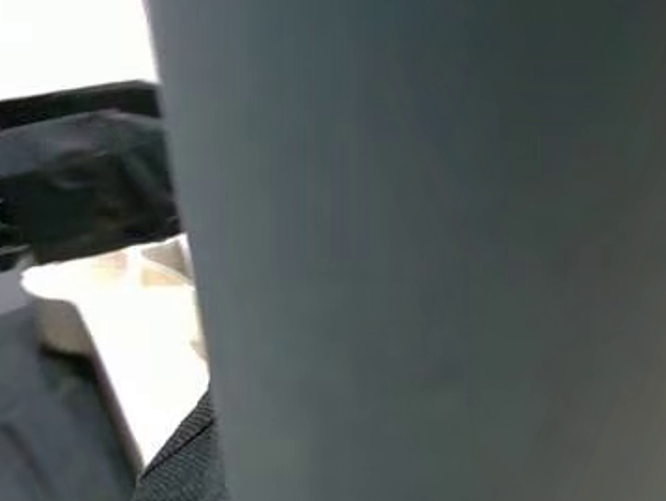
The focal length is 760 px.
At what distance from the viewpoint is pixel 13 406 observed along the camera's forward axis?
1.101 feet

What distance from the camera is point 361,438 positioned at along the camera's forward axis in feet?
0.174

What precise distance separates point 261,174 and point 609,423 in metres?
0.027

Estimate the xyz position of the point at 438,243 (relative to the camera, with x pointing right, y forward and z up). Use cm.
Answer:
(0.6, 4.5, 0.0)

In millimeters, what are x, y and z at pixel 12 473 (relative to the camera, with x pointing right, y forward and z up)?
(-124, 305, -86)

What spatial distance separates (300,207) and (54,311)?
1.135 feet

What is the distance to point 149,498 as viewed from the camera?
72mm

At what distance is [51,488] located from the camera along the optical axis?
0.977 ft

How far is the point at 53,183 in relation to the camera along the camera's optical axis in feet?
0.495

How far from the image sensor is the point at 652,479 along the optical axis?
0.160 ft

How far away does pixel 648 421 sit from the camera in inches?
1.84

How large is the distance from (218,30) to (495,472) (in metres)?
0.034

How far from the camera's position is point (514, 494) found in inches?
2.01

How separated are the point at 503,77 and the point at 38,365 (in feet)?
1.159

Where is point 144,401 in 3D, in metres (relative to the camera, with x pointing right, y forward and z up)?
(-0.079, 0.324, -0.063)

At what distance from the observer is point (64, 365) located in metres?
0.356
